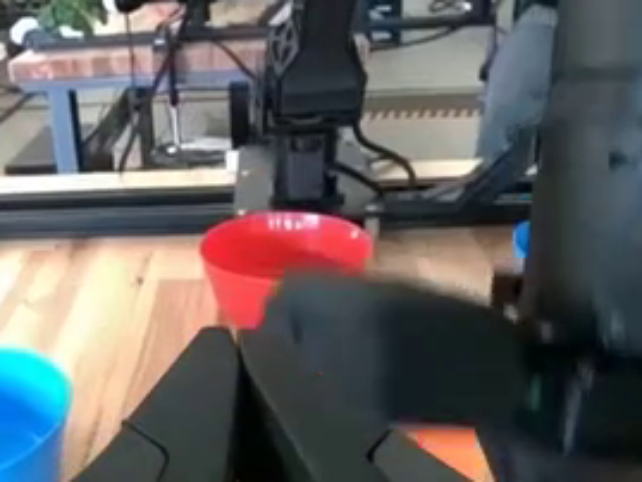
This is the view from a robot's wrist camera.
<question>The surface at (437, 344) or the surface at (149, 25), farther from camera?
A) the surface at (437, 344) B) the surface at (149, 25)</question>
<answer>B</answer>
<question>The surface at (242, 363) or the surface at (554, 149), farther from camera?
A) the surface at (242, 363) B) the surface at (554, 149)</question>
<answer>B</answer>
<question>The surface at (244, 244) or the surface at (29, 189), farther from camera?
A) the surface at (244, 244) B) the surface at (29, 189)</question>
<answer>B</answer>
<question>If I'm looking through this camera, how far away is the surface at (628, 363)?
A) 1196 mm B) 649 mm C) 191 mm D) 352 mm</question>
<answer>C</answer>
